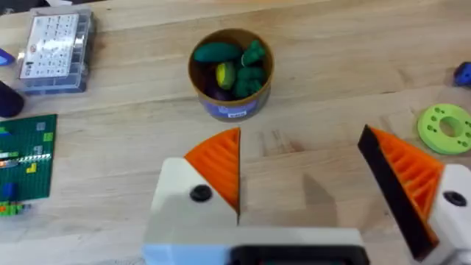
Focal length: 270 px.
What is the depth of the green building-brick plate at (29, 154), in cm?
45.3
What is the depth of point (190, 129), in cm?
44.0
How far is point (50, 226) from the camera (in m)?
0.420
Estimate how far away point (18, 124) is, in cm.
45.4
